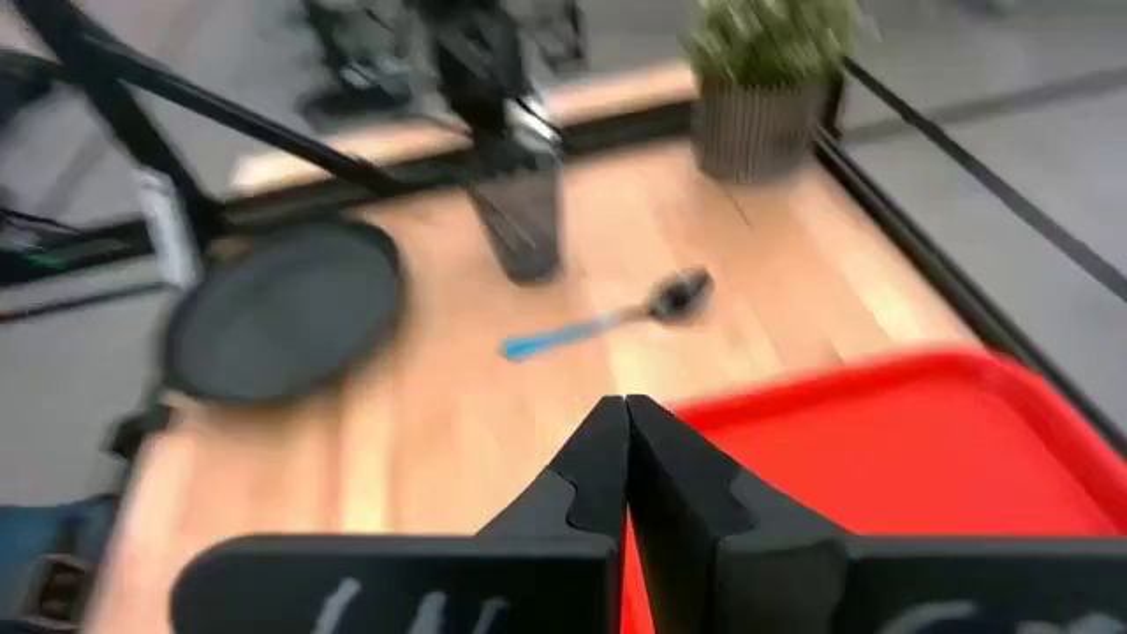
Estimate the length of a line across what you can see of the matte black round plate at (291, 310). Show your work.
Actual size: about 24.0 cm
Edge pixels: (167, 381), (397, 255)
Apparent size = sqrt((397 - 167)^2 + (381 - 255)^2) = 262 px
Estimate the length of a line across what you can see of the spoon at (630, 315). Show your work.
Actual size: about 19.0 cm
Edge pixels: (514, 361), (711, 285)
Apparent size = sqrt((711 - 514)^2 + (361 - 285)^2) = 211 px
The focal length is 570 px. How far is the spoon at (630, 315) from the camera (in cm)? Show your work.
Depth = focal length * actual size / apparent size = 570 * 19.0 / 211 = 51.3 cm
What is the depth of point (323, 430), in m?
0.490
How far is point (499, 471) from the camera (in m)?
0.444
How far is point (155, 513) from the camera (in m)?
0.457
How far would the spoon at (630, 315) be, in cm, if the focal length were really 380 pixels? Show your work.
Depth = focal length * actual size / apparent size = 380 * 19.0 / 211 = 34.2 cm
